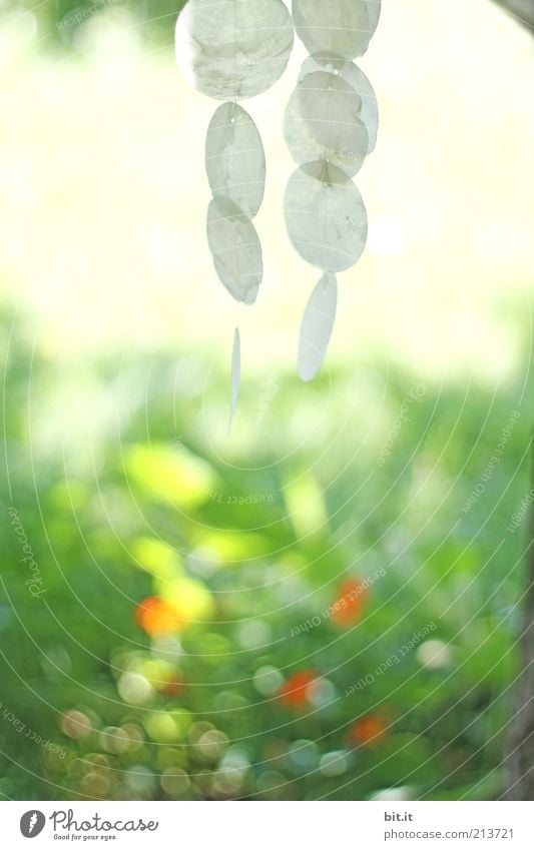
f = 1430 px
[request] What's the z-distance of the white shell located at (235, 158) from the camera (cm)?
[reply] About 60.0 cm.
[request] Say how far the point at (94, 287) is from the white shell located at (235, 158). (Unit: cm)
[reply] About 17.5 cm.
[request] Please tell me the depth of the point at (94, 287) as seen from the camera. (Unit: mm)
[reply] I'd say 752 mm.
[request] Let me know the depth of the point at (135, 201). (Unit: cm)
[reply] About 77.2 cm from the camera.
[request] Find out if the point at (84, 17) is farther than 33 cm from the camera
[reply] yep
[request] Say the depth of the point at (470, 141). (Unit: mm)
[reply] Its depth is about 767 mm.
